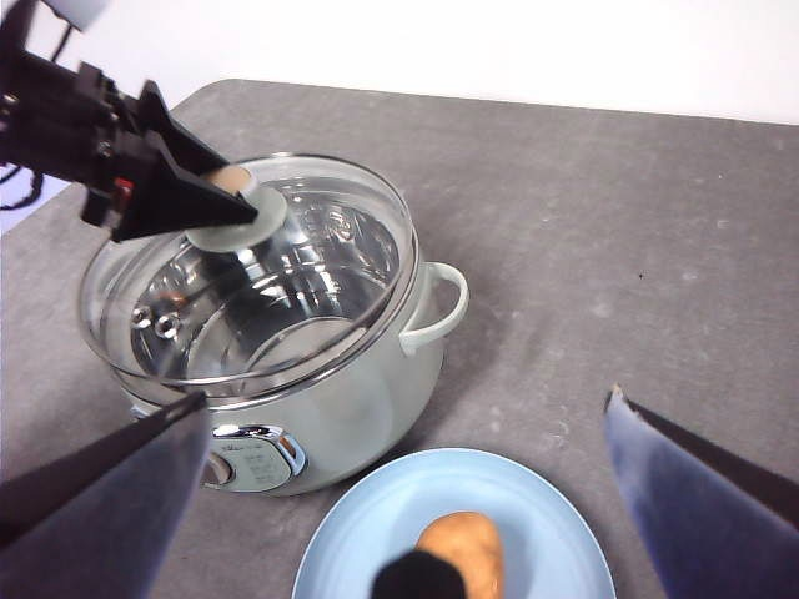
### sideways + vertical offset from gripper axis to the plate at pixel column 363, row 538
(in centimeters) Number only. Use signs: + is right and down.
(-3.2, 22.9)

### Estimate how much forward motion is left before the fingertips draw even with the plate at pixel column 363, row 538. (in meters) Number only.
0.194

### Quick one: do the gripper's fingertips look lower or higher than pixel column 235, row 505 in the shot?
higher

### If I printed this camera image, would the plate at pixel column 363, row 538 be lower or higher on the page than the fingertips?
lower

